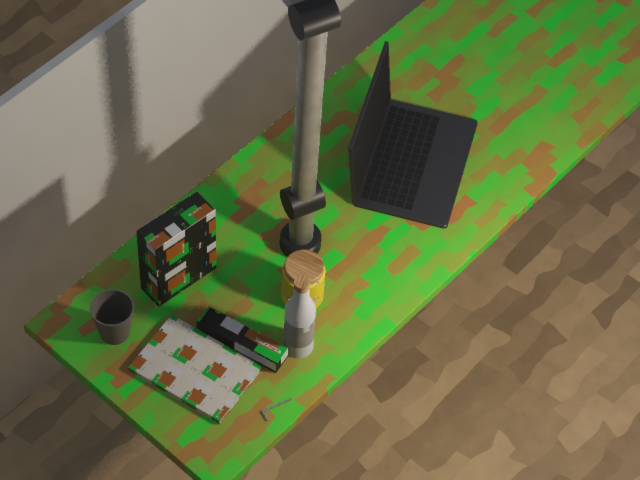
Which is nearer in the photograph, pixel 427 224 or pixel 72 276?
pixel 427 224

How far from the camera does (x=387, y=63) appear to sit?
12.027ft

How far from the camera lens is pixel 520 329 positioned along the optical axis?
419.1cm

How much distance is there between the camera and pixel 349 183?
3.658 meters

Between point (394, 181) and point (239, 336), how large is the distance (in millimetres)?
520

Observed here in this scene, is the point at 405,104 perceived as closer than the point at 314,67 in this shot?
No

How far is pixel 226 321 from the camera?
3.405 meters

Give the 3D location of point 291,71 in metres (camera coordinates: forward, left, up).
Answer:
(4.073, 0.068, 0.401)

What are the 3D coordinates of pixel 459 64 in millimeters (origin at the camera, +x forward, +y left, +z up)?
(3864, -315, 396)

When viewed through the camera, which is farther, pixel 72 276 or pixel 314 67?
pixel 72 276

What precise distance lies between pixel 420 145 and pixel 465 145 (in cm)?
9.8

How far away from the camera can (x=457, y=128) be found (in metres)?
3.741

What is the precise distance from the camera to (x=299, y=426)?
401.2 cm

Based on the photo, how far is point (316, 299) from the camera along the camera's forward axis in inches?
135.34

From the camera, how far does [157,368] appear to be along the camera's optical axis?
336.2 centimetres

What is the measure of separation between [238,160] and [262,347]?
1.625 feet

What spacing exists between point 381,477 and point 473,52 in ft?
3.271

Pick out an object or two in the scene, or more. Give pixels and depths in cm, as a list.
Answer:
- bottle [299, 320]: 328.8 cm
- box [177, 248]: 334.9 cm
